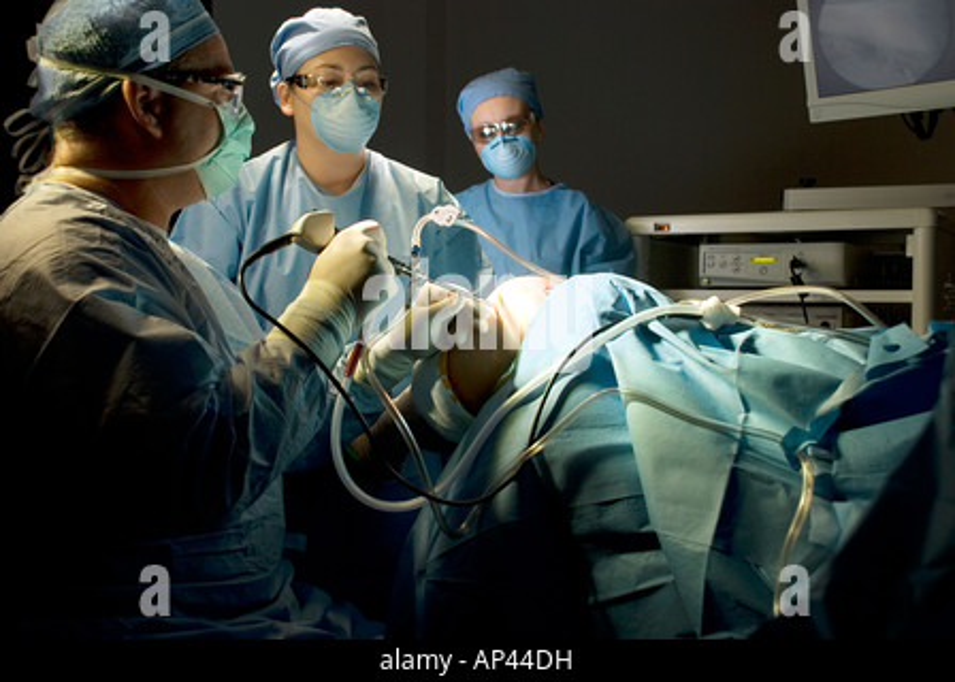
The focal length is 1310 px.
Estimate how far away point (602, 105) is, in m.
3.046
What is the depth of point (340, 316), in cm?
142.6
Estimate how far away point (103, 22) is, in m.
1.449
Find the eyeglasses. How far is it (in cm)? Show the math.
Pixel: (340, 82)
Endpoints: (286, 79), (386, 84)
Span in pixels = √((386 - 286)² + (84 - 79)²) = 100 px
Real span ≈ 15.8 cm
Distance from the camera = focal length · real span / span in pixels = 1310 · 15.8 / 100 = 207.0 cm
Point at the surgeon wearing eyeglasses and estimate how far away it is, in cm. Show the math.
Pixel: (531, 190)
Endpoints: (470, 84), (583, 271)
Span in pixels = √((583 - 470)² + (271 - 84)²) = 218 px
Real span ≈ 43.3 cm
Distance from the camera = focal length · real span / span in pixels = 1310 · 43.3 / 218 = 260.2 cm
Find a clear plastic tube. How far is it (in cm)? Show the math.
Pixel: (798, 518)
Endpoints: (774, 616), (813, 444)
Span in pixels = √((813 - 774)² + (616 - 444)²) = 176 px
Real span ≈ 18.0 cm
Distance from the camera = focal length · real span / span in pixels = 1310 · 18.0 / 176 = 134.0 cm
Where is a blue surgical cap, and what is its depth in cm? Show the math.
Pixel: (316, 39)
Endpoints: (273, 58), (367, 22)
Span in pixels = √((367 - 273)² + (58 - 22)²) = 101 px
Real span ≈ 15.8 cm
Distance from the camera = focal length · real span / span in pixels = 1310 · 15.8 / 101 = 204.9 cm
